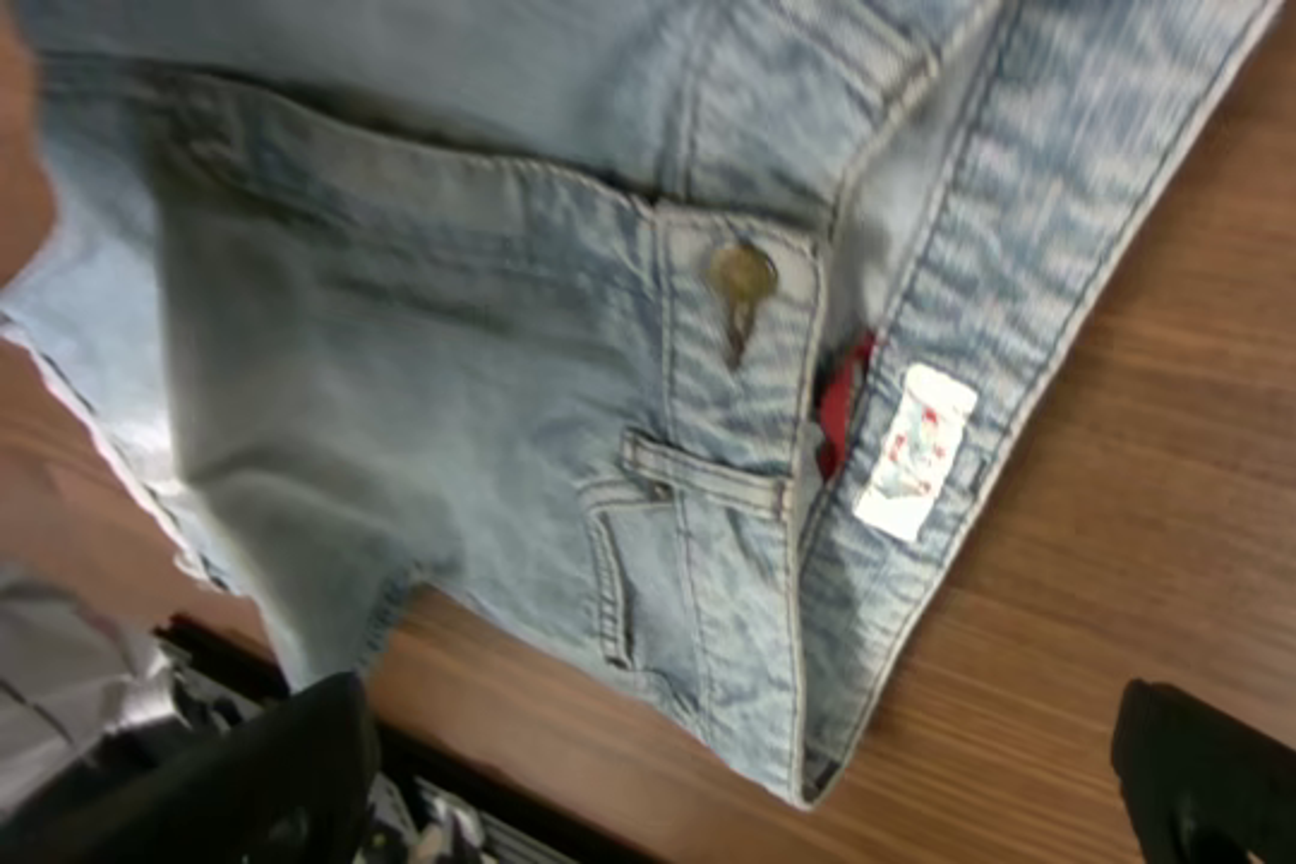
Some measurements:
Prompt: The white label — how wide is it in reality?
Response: It's about 19 mm across.

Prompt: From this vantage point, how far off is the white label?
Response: 201 mm.

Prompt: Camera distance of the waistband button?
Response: The depth is 189 mm.

